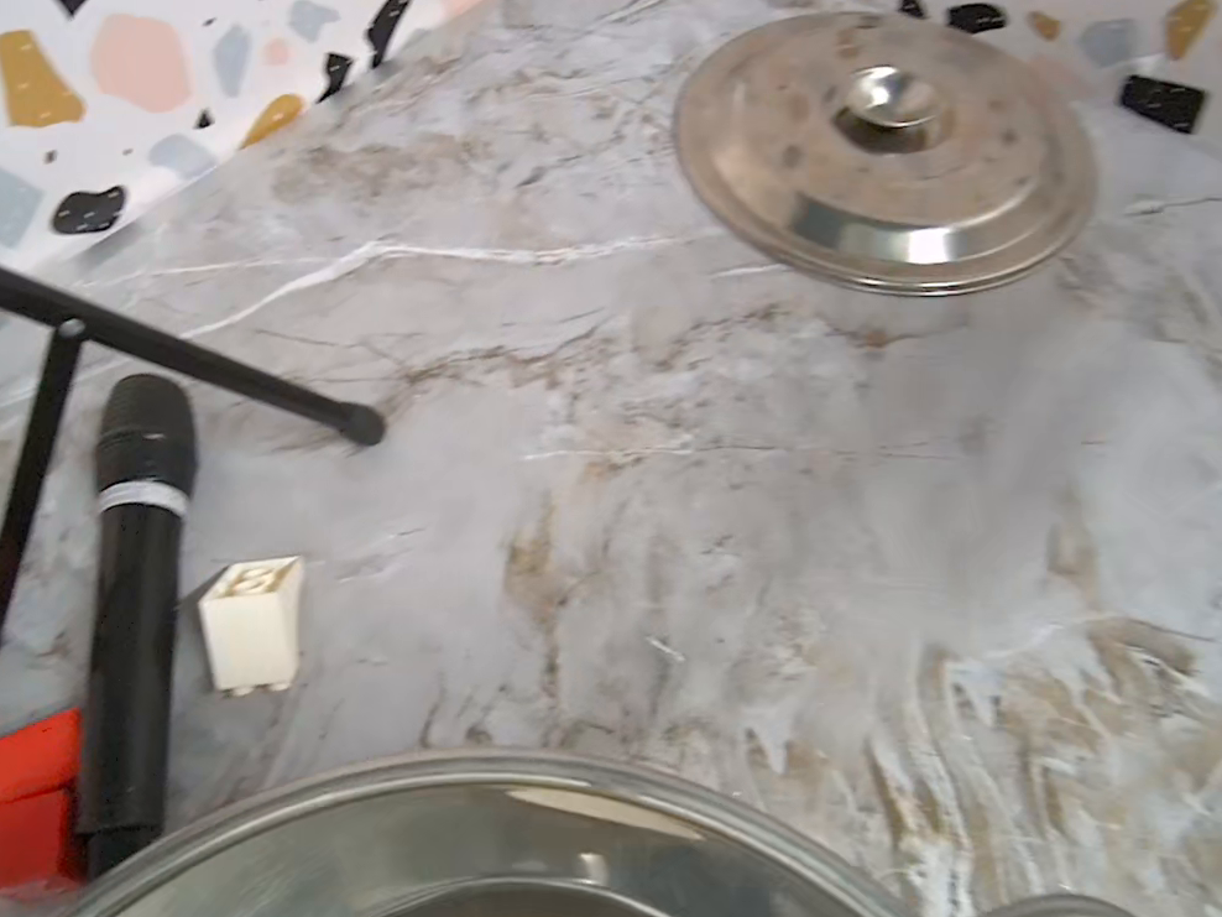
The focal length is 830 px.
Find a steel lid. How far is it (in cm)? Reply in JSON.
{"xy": [881, 147], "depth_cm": 51.8}
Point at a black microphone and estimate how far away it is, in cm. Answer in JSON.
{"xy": [146, 457], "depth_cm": 37.7}
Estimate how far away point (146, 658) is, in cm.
34.0
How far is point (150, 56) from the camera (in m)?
0.494
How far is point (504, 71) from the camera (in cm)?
58.7
